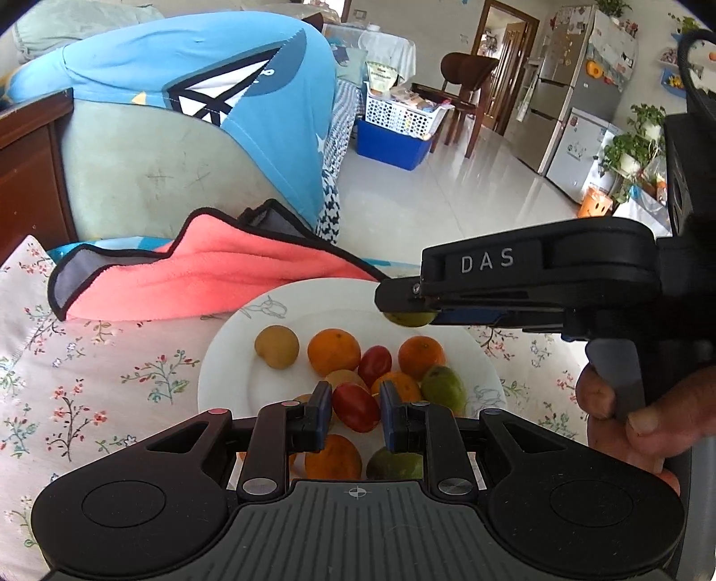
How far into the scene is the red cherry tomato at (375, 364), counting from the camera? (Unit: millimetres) Its depth is about 212 mm.
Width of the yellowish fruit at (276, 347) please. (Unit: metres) Just about 0.03 m.
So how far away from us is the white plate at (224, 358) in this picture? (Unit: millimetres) Somewhere near 201 mm.
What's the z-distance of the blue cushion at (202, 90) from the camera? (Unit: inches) Roughly 9 in from the viewpoint.
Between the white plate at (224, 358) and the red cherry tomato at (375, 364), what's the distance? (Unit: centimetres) They're about 10 cm apart.
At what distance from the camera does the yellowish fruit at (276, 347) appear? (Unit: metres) Depth: 0.20 m.
